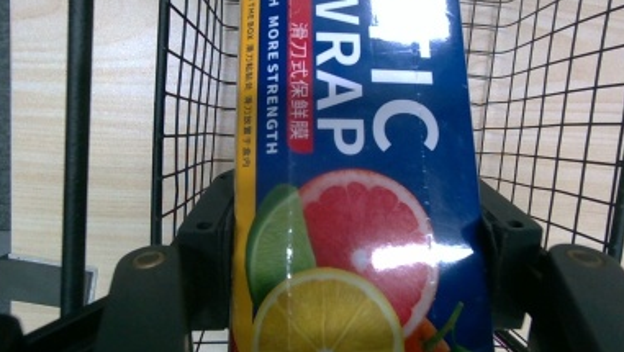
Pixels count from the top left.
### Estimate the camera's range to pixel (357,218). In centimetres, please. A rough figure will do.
I'd say 7 centimeters.

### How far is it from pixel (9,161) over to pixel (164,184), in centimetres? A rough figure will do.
Around 86 centimeters.

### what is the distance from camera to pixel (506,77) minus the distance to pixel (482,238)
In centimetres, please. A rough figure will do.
Around 11 centimeters, I think.

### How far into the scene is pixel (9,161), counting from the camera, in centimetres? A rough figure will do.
78 centimeters.

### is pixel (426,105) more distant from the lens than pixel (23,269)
Nope.

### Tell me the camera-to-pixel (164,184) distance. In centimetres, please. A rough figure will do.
18 centimeters or so.

